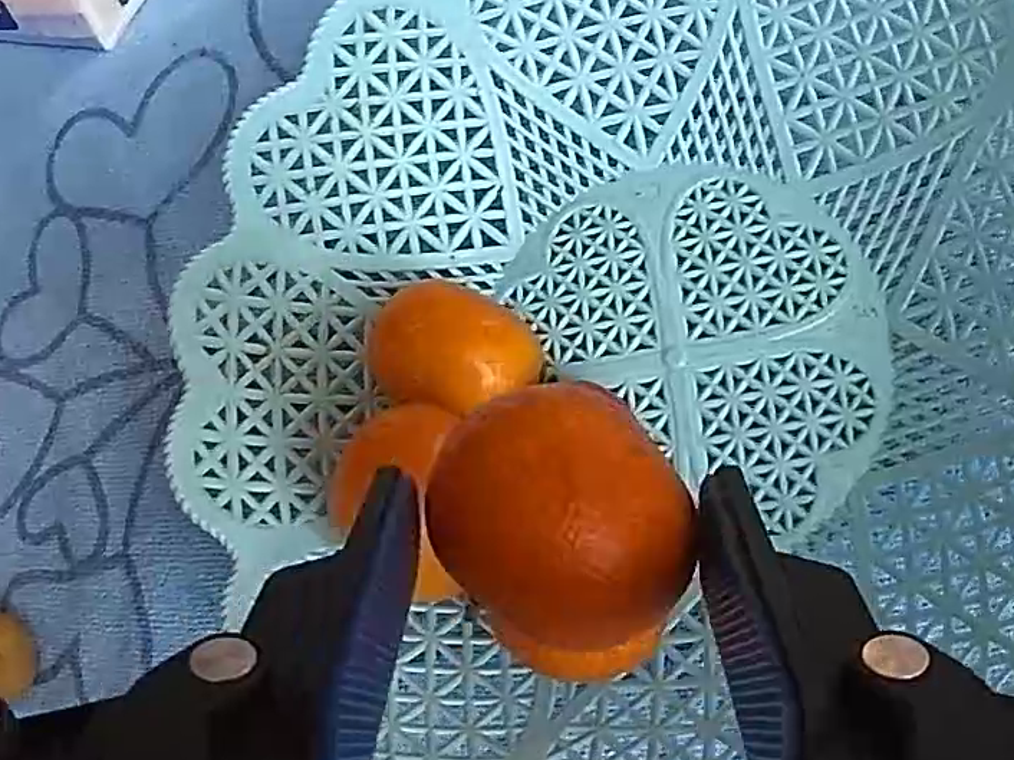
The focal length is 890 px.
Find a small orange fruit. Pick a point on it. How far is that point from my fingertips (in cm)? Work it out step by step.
Where the fingertips would meet: pixel (557, 516), depth ≈ 12.9 cm
Small orange fruit: pixel (444, 345), depth ≈ 19.1 cm
Forward = object depth - fingertip depth = 19.1 - 12.9 = 6.2 cm
Right of the fingertips ≈ -2.4 cm
Down from the fingertips ≈ -2.1 cm
Distance = sqrt(forward^2 + right^2 + down^2) = sqrt(6.2^2 + (-2.4)^2 + (-2.1)^2) = 7.0 cm
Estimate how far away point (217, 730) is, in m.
0.067
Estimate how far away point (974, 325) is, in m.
0.183
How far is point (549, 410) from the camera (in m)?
0.114
